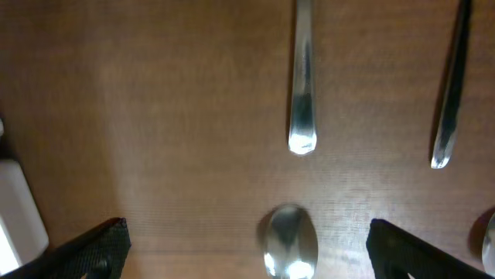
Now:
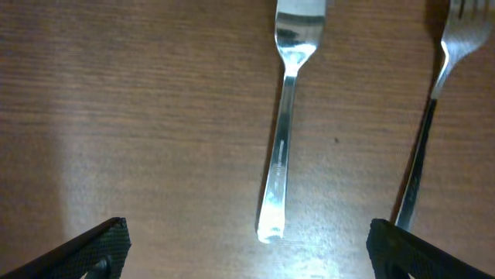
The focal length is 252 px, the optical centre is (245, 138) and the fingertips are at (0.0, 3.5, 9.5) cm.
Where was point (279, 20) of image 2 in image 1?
out of view
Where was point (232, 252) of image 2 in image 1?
[265, 170]
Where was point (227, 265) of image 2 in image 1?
[262, 185]
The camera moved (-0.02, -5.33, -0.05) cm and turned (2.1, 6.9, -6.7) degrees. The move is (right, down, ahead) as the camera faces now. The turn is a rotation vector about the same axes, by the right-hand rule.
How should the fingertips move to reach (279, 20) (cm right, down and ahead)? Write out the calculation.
In image 1: out of view, so can't triangulate
Depth ≈ 13.9 cm
Right of the camera = (x - centre x) × depth / focal length = (279 - 245) × 13.9 / 252 = 1.9 cm
Down from the camera = (y - centre y) × depth / focal length = (20 - 138) × 13.9 / 252 = -6.5 cm
From the fingertips = (right, down, depth) - fingertips = (1.9, -6.5, 13.9) - (0.0, 3.5, 9.5) = (1.9, -10.0, 4.4) cm
Between the fingers? no
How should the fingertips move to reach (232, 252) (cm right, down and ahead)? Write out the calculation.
In image 1: (265, 170)
Lens distortion: small
Without the rotation = (265, 170) rotated by (-2.1, -6.9, 6.7) degrees = (230, 180)
Disparity in y = 180 - 252 = -72 px
Pixels from centre = 180 - 138 = 42 px
Depth = (focal length × move down - pixels from centre × move ahead) / disparity = (252 × (-5.33) - 42 × (-0.05)) / (-72) = (-1343.16 - (-2.1)) / (-72) = -1341.06 / (-72) = 18.6 cm
Right of the camera = (x - centre x) × depth / focal length = (232 - 245) × 18.6 / 252 = -1.0 cm
Down from the camera = (y - centre y) × depth / focal length = (252 - 138) × 18.6 / 252 = 8.4 cm
From the fingertips = (right, down, depth) - fingertips = (-1.0, 8.4, 18.6) - (0.0, 3.5, 9.5) = (-1.0, 4.9, 9.1) cm
Between the fingers? no
